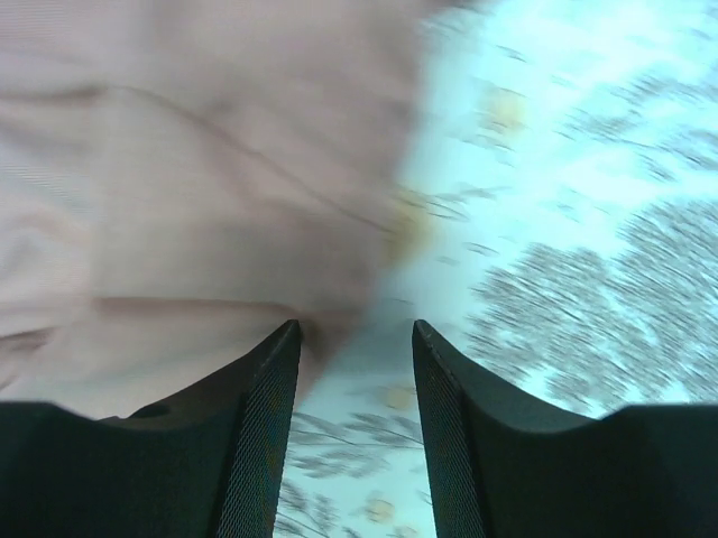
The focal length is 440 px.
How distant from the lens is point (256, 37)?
0.121 metres

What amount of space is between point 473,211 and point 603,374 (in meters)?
0.082

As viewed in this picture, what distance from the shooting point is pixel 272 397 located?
0.102 meters

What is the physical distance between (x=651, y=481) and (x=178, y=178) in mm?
137

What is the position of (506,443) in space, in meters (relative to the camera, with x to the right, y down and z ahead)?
(0.018, 0.021, 0.054)

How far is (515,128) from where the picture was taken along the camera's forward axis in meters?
0.129

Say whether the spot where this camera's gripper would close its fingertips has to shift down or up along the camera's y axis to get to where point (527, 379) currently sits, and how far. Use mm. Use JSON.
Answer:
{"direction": "down", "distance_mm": 20}

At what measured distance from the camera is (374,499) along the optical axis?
0.188 meters

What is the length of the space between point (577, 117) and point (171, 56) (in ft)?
0.385

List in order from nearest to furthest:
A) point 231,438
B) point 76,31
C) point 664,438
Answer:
1. point 664,438
2. point 231,438
3. point 76,31

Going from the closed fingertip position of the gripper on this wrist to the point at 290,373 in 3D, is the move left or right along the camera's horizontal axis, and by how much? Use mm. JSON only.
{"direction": "left", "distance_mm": 19}

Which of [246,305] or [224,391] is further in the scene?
[246,305]

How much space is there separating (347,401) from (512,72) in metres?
0.125

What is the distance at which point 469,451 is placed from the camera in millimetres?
73

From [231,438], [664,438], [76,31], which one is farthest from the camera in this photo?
[76,31]

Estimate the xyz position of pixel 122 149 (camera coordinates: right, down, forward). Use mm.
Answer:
(-72, -38, 133)

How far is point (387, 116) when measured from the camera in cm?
12.8

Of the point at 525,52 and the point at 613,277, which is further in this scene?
the point at 613,277

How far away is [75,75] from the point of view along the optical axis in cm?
12.5

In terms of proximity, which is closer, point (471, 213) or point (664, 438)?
point (664, 438)

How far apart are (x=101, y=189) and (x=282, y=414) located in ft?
0.298

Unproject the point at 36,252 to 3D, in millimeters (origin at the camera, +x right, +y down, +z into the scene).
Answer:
(-109, -7, 146)

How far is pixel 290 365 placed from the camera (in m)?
0.126

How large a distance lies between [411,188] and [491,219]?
0.028 meters

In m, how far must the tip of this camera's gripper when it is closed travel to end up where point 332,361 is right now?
0.020

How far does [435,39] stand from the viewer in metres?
0.120

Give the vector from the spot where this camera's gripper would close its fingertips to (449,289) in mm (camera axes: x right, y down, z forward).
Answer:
(32, -14, 0)
